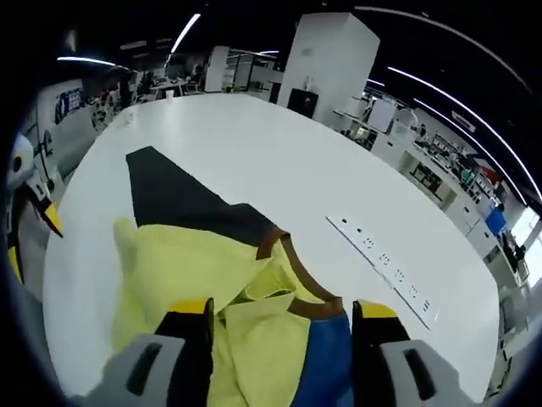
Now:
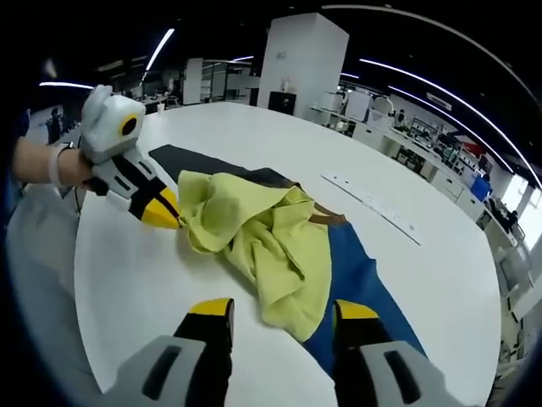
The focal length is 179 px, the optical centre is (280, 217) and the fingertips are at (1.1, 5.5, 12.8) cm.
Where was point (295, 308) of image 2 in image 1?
out of view
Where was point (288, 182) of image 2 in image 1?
[271, 231]
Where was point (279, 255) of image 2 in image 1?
[225, 365]
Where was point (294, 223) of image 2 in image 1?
[257, 321]
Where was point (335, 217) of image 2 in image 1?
[327, 305]
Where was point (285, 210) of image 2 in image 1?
[243, 307]
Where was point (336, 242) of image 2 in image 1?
[316, 349]
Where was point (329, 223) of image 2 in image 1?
[314, 316]
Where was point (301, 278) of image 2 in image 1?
[246, 405]
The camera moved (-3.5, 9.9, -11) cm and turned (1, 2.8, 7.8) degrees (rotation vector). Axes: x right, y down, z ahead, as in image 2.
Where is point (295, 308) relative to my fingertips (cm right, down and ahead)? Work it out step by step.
In image 1: out of view, so can't triangulate
Depth by eye ≈ 16.6 cm
Right of the camera ≈ 1.5 cm
Down from the camera ≈ 9.3 cm
Offset = (right, down, depth) - fingertips = (1.5, 9.3, 16.6) - (1.1, 5.5, 12.8) = (0.4, 3.8, 3.8) cm
Would closing now pinch that exact spot? no
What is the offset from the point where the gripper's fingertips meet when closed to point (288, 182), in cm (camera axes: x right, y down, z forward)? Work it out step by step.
In image 1: (271, 231)
Lens distortion: small
Without the rotation = (271, 231) rotated by (-1, -2.8, -7.8) degrees = (264, 236)
Disparity in y = 236 - 182 = 54 px
Pixels from centre = 236 - 217 = 19 px
Depth = (focal length * move down - pixels from centre * move ahead) / disparity = (179 * 9.9 - 19 * (-11)) / 54 = (1772.1 - (-209)) / 54 = 1981.1 / 54 = 36.7 cm
Right of the camera = (x - centre x) * depth / focal length = (288 - 280) * 36.7 / 179 = 1.6 cm
Down from the camera = (y - centre y) * depth / focal length = (182 - 217) * 36.7 / 179 = -7.2 cm
Offset = (right, down, depth) - fingertips = (1.6, -7.2, 36.7) - (1.1, 5.5, 12.8) = (0.5, -12.7, 23.9) cm
Would closing now pinch that exact spot? no
